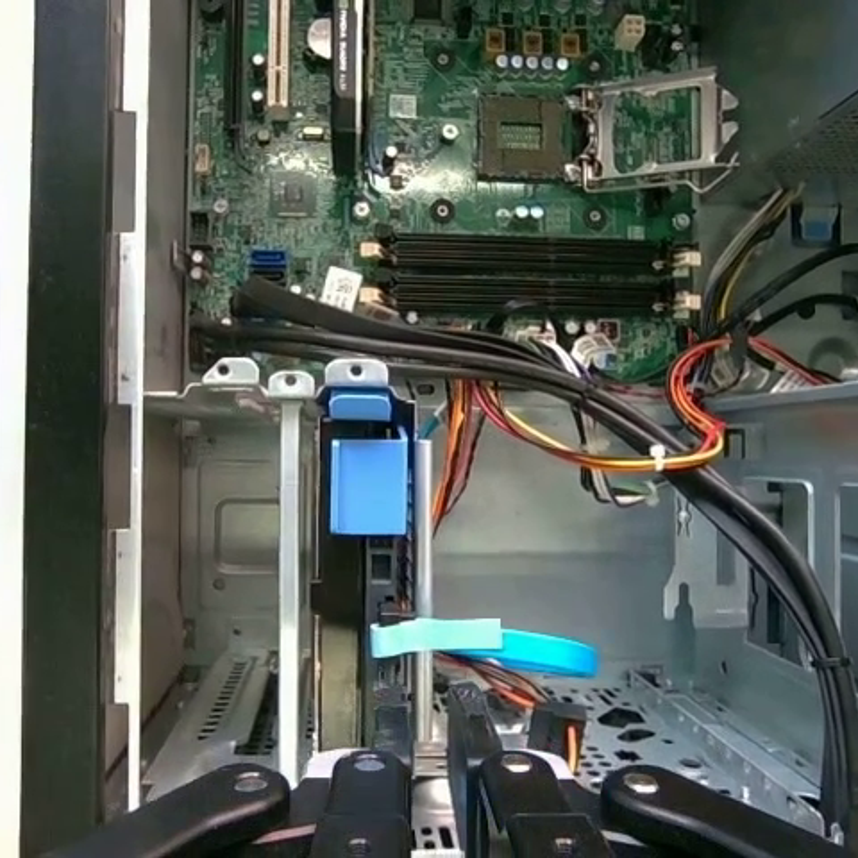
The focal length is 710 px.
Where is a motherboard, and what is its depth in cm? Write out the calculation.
Position in the image: (388, 168)
Endpoints: (191, 176), (691, 190)
Span in pixels = sqrt((691 - 191)**2 + (190 - 176)**2) = 500 px
Real span ~ 24.3 cm
Distance from the camera = focal length * real span / span in pixels = 710 * 24.3 / 500 = 34.5 cm
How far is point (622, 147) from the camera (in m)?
0.34
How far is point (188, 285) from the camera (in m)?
0.33
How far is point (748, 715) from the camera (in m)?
0.30
